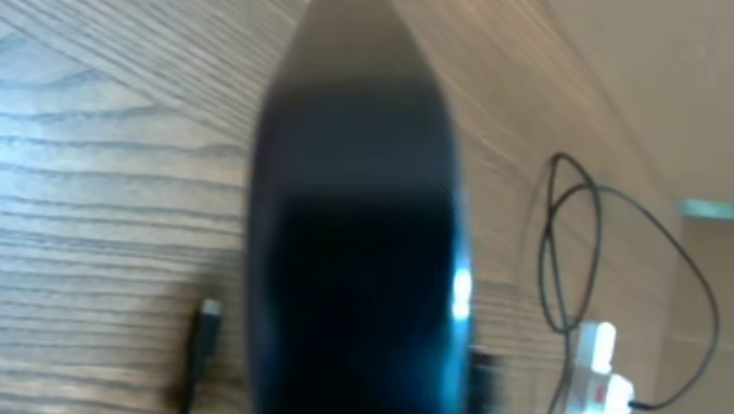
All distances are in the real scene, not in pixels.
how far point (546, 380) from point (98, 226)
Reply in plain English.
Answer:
Just about 20.8 in.
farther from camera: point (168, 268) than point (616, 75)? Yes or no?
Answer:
No.
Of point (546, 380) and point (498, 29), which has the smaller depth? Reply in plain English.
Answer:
Point (498, 29) is in front.
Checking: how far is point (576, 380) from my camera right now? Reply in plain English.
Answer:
Looks like 27.8 in.
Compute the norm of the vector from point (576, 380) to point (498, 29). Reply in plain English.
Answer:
Estimated: 16.3 in.
